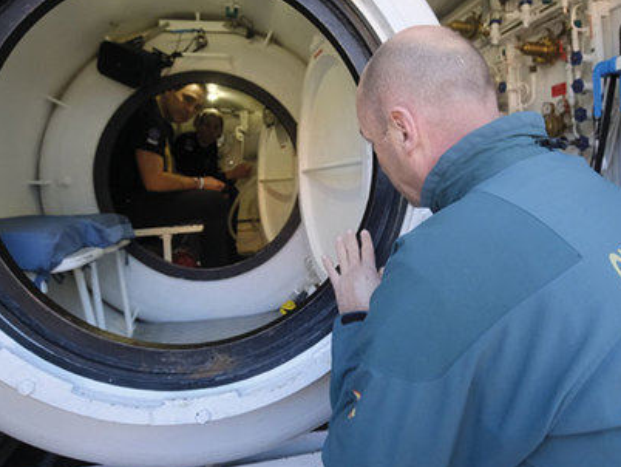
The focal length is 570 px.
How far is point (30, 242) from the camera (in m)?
1.463
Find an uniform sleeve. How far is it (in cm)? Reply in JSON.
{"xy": [434, 399], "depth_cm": 67.7}
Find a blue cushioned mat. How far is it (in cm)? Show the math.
Pixel: (59, 237)
Endpoints: (3, 243), (132, 228)
Apparent size = sqrt((132 - 3)^2 + (243 - 228)^2) = 130 px
Physical size ≈ 35.3 cm
Depth = focal length * physical size / apparent size = 570 * 35.3 / 130 = 154.8 cm
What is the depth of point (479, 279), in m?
0.699
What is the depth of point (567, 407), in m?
0.673
